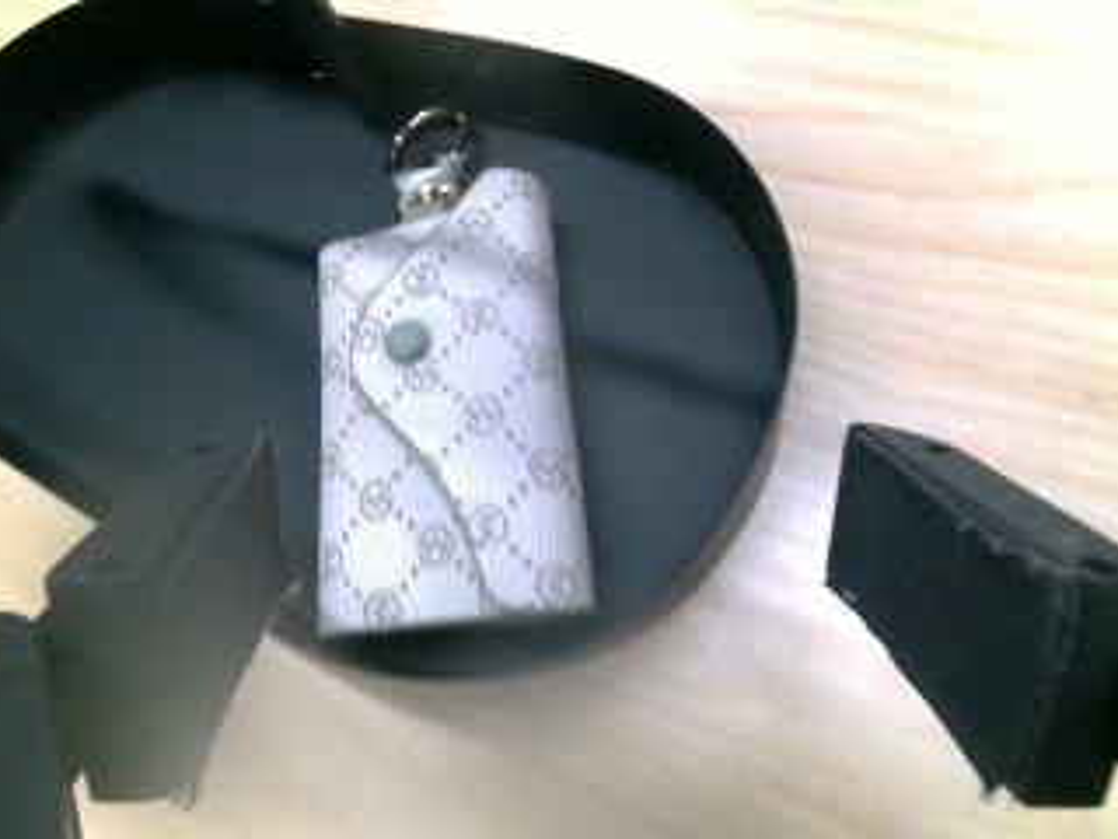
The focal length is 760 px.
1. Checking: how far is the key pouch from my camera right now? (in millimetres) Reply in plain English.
About 166 millimeters from the camera.
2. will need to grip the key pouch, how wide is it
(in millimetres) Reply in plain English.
My estimate is 60 millimeters.
